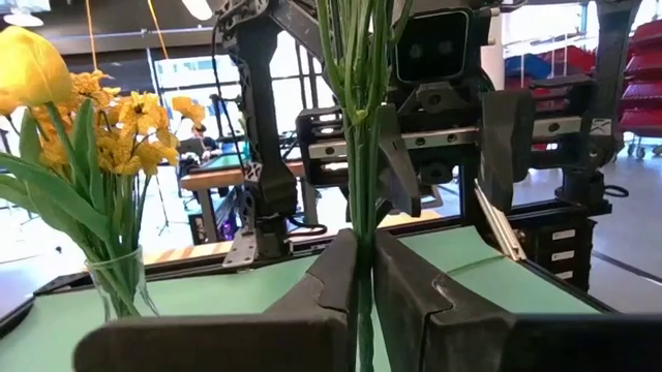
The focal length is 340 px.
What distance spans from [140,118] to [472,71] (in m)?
0.24

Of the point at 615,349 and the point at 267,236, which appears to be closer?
the point at 615,349

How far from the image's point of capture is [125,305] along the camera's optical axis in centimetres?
29.9

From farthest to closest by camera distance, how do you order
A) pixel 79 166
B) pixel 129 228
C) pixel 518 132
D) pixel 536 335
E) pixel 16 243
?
pixel 16 243
pixel 129 228
pixel 79 166
pixel 518 132
pixel 536 335

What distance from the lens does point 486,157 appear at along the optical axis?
7.60 inches

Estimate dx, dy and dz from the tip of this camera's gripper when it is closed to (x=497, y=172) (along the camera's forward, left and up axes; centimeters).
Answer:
(7.7, -8.1, 2.9)

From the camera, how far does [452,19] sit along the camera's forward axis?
0.20 m

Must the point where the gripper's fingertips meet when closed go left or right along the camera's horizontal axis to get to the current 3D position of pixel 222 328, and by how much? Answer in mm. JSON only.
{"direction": "left", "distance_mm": 22}

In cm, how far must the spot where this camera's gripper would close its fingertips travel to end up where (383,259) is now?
2.5

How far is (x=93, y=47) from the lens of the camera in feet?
12.17

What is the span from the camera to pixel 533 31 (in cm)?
430.2

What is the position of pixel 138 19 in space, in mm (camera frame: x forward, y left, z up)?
(3785, 2245, 1948)

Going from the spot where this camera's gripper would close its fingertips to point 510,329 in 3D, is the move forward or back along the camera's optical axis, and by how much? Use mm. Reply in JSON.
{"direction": "back", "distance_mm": 75}

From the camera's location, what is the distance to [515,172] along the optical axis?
18.1 cm

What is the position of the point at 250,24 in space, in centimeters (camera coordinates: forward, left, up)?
(45.7, 11.5, 22.7)

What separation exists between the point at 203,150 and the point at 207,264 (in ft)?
10.62

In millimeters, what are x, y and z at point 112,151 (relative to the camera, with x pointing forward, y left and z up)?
(251, 168, 29)

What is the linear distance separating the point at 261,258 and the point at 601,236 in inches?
109.34

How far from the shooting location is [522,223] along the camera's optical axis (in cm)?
61.4

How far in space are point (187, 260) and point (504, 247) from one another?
21.07 inches

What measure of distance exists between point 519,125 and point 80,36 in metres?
4.88

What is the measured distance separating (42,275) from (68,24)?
2743mm

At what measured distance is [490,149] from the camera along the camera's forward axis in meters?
0.19

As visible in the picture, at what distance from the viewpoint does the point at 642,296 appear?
1.72 metres

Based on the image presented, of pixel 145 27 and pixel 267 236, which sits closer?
pixel 267 236

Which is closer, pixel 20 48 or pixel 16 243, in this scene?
pixel 20 48

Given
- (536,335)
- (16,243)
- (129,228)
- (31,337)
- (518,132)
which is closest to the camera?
(536,335)
